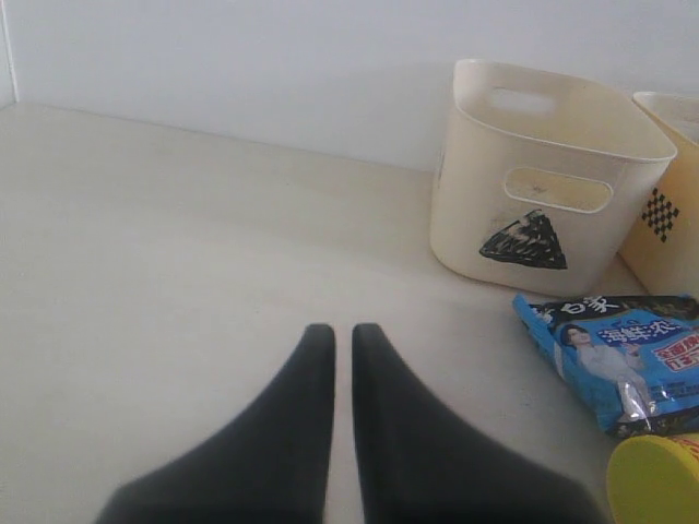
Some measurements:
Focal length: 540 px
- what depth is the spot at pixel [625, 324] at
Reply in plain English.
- I'd estimate 0.365m.
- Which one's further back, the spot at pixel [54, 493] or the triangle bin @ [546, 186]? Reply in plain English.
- The more distant is the triangle bin @ [546, 186].
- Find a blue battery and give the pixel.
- I can't answer that: there isn't a blue battery in the photo.
